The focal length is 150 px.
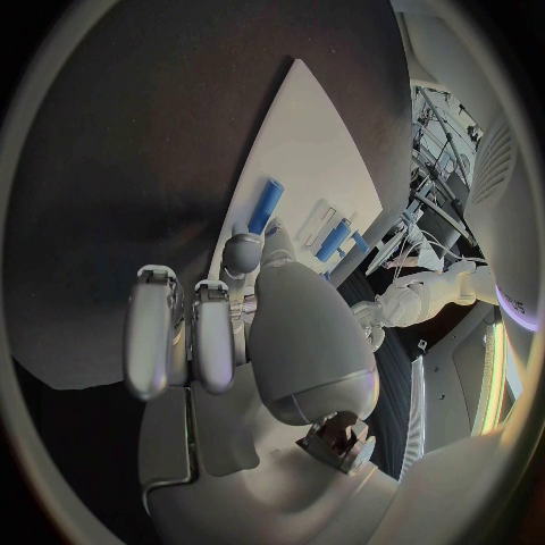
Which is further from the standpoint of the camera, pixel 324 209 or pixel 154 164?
pixel 324 209

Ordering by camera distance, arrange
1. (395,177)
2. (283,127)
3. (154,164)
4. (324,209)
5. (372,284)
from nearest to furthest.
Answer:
(154,164), (283,127), (324,209), (395,177), (372,284)

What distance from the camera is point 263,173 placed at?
0.373 feet

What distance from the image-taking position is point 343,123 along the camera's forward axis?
11.0 cm

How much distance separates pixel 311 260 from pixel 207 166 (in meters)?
0.23

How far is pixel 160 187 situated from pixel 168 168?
0.01 metres

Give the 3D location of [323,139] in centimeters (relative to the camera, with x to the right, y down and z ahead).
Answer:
(5.0, -9.8, 11.4)

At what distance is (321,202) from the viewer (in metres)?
0.18

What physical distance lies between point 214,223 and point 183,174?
4.6 cm

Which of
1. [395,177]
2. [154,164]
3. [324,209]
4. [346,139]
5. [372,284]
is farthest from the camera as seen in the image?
[372,284]

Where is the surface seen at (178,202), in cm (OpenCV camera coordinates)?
(-6.6, -4.1, 9.6)

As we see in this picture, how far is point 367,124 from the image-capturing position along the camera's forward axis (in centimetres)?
12.1

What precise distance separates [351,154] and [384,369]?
2078mm

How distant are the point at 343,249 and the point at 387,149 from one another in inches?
7.90

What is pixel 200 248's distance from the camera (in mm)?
136

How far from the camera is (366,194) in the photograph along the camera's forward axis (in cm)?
22.5

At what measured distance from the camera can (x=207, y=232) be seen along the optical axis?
0.423 ft

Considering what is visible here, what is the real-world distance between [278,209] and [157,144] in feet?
0.38

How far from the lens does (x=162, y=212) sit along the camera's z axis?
0.307 ft

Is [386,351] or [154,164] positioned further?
[386,351]

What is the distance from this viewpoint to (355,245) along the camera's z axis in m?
0.41

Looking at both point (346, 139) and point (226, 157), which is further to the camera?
point (346, 139)

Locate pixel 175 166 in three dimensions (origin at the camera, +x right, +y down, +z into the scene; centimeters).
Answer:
(-6.0, -5.5, 7.9)
